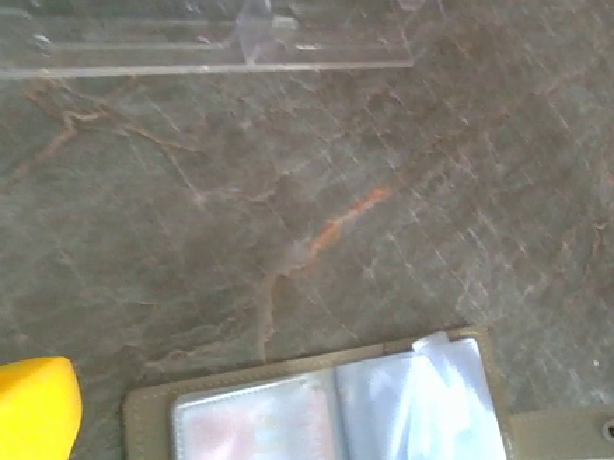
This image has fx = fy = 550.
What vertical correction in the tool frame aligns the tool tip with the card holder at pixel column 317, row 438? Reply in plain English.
The card holder at pixel column 317, row 438 is 95 millimeters down.
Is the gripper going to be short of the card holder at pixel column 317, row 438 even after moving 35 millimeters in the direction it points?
Yes.
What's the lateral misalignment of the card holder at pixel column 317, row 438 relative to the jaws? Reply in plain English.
Maybe 9 millimeters to the left.
